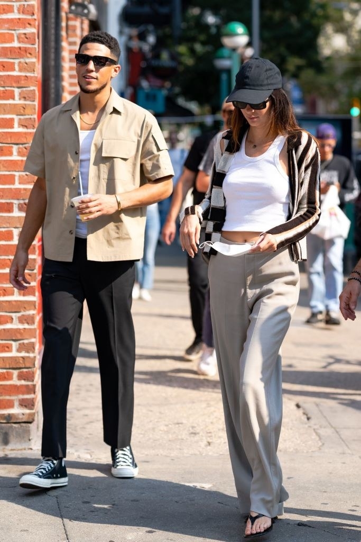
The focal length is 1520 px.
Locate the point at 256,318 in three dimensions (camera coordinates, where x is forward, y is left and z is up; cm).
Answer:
(658, -33, -21)

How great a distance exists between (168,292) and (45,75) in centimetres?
907

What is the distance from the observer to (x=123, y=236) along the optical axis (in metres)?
7.62

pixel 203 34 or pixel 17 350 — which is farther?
pixel 203 34

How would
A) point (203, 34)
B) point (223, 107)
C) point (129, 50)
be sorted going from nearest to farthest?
point (223, 107) → point (129, 50) → point (203, 34)

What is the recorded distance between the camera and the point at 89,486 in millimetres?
7679

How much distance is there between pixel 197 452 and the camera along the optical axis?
881 cm

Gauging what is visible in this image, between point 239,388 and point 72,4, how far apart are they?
6410 mm

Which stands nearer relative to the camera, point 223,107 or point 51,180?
point 51,180

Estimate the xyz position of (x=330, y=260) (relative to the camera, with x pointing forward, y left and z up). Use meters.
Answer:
(16.18, -1.59, 0.12)

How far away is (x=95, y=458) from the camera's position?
27.9 ft

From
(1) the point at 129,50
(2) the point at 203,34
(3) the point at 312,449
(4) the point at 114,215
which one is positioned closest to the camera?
(4) the point at 114,215

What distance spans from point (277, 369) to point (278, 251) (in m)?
0.53

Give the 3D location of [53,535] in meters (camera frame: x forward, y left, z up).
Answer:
(6.59, 0.55, -1.15)

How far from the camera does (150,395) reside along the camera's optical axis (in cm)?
1103

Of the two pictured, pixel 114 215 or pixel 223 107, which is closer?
pixel 114 215

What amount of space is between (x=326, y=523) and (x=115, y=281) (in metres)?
1.70

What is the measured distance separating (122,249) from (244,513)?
1524mm

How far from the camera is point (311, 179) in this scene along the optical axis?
21.9 feet

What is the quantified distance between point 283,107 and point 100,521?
80.1 inches

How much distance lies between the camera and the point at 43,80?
11257mm

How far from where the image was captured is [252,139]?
6815mm

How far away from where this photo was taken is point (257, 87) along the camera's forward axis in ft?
21.4
